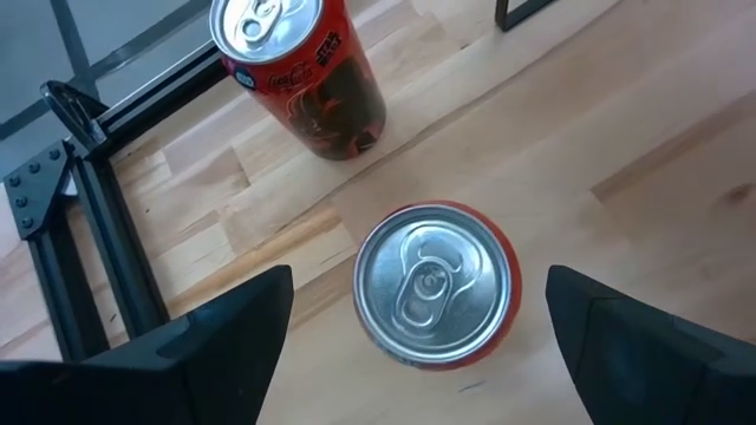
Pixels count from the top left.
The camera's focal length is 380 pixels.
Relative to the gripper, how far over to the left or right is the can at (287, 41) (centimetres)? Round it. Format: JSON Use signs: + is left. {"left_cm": 5}
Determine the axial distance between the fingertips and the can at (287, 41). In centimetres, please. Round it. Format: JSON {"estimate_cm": 8}
